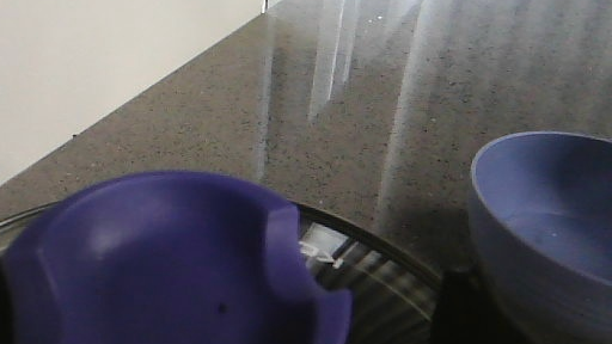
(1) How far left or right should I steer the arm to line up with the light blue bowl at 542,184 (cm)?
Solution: right: 21.5 cm
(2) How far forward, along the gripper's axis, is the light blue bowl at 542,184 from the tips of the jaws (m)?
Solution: approximately 0.265 m
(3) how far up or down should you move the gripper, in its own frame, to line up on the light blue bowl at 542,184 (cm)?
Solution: down: 9.9 cm
